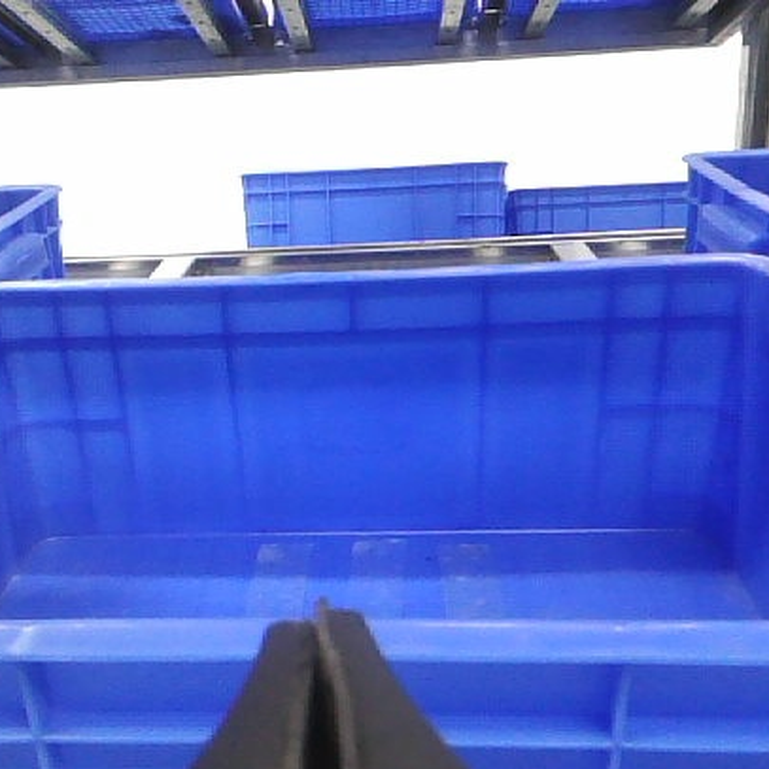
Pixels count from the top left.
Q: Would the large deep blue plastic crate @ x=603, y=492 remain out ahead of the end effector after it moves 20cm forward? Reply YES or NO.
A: YES.
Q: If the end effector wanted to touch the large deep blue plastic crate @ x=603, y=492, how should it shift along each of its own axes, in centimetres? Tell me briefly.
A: Move the gripper 16.8cm right, 14.8cm down and 38.9cm forward.
